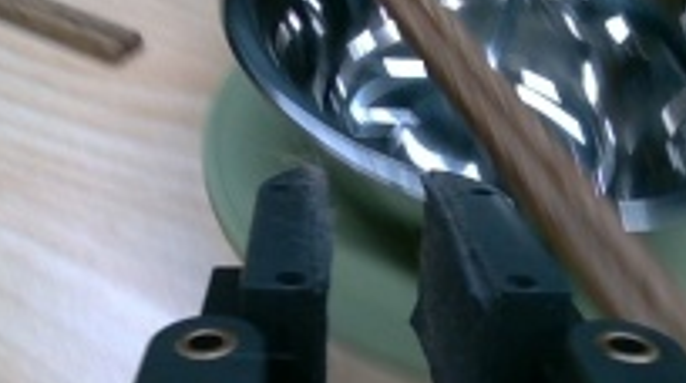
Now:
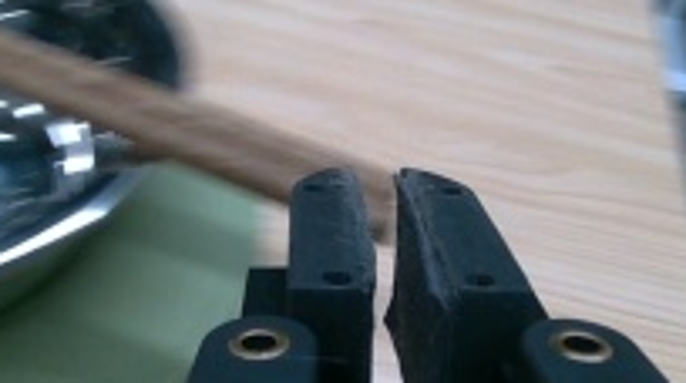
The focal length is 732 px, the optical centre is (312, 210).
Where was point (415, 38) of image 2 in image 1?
out of view
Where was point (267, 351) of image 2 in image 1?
on the gripper
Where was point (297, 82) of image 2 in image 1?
out of view
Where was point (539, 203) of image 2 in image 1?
out of view
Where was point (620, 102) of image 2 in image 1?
out of view
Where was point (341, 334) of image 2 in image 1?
on the gripper
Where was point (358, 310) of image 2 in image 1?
on the gripper
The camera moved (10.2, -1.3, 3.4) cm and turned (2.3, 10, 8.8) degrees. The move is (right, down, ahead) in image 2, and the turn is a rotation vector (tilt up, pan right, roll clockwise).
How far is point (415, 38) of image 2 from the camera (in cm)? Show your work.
In image 1: out of view, so can't triangulate
Depth ≈ 28.3 cm
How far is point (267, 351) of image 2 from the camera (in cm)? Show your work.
In image 1: it moves with the camera, so can't triangulate
Depth ≈ 7.3 cm
